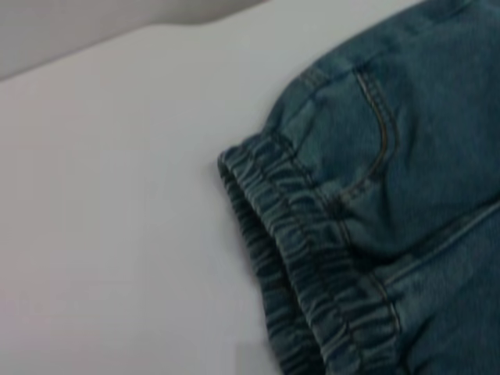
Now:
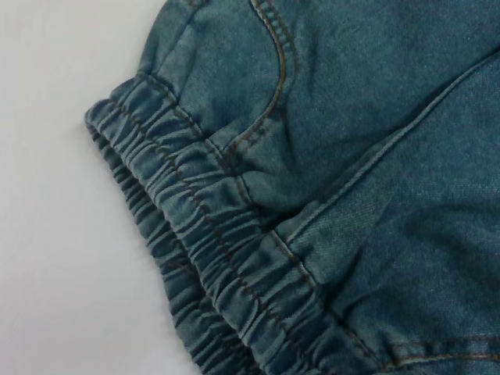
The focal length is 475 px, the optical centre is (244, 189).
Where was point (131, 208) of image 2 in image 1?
[244, 234]
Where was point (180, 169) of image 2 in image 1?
[292, 208]
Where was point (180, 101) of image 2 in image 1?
[297, 155]
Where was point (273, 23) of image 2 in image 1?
[379, 107]
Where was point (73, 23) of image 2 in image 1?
[216, 88]
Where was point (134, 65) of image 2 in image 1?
[261, 122]
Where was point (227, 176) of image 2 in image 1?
[331, 219]
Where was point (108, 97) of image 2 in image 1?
[239, 144]
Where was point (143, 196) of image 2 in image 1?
[255, 225]
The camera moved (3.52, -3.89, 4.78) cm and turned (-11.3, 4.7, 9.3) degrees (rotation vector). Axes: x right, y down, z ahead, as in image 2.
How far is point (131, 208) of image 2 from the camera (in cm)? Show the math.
Match in image 1: (244, 234)
Lens distortion: small
Corrected for the turn = (244, 234) rotated by (11.3, -4.7, -9.3) degrees = (205, 143)
Disparity in x = 205 − 131 = 74 px
Pixels from centre = 205 − 244 = -39 px
Depth = (focal length × move right − pixels from centre × move ahead) ÷ disparity = (475 × 3.52 − (-39) × 4.78) ÷ 74 = (1672 − (-186.42)) ÷ 74 = 1858.42 ÷ 74 = 25.1 cm
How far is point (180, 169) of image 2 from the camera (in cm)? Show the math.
Match in image 1: (292, 208)
Lens distortion: small
Corrected for the turn = (292, 208) rotated by (11.3, -4.7, -9.3) degrees = (248, 109)
Disparity in x = 248 − 180 = 68 px
Pixels from centre = 248 − 244 = 4 px
Depth = (focal length × move right − pixels from centre × move ahead) ÷ disparity = (475 × 3.52 − 4 × 4.78) ÷ 68 = (1672 − 19.12) ÷ 68 = 1652.88 ÷ 68 = 24.3 cm
